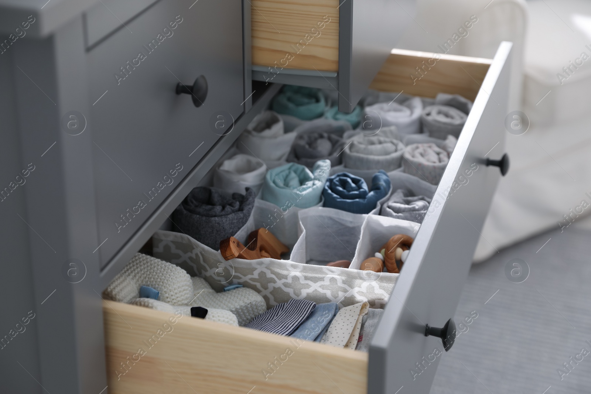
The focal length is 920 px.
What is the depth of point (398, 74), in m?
1.573
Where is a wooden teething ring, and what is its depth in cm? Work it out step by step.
Location: (392, 251)
Edge pixels: (387, 270), (403, 234)
Apparent span = √((403 - 387)² + (270 - 234)²) = 39 px
Physical span ≈ 5.4 cm
Distance from the camera = focal length × physical span / apparent span = 920 × 5.4 / 39 = 127.4 cm
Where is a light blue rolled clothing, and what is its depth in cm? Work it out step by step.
Location: (296, 184)
Edge pixels: (262, 192), (328, 177)
Apparent span = √((328 - 262)² + (192 - 177)²) = 68 px
Physical span ≈ 10.0 cm
Distance from the camera = focal length × physical span / apparent span = 920 × 10.0 / 68 = 135.3 cm
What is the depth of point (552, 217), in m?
1.927
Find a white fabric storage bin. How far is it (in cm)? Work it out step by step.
Location: (274, 274)
Edge pixels: (153, 252), (388, 296)
Apparent span = √((388 - 153)² + (296 - 252)²) = 239 px
Physical span ≈ 29.6 cm
Distance from the camera = focal length × physical span / apparent span = 920 × 29.6 / 239 = 113.9 cm
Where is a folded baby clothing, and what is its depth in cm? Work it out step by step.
Location: (187, 310)
Edge pixels: (132, 302), (237, 319)
Apparent span = √((237 - 132)² + (319 - 302)²) = 106 px
Physical span ≈ 12.3 cm
Distance from the camera = focal length × physical span / apparent span = 920 × 12.3 / 106 = 106.8 cm
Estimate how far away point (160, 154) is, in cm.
99.4
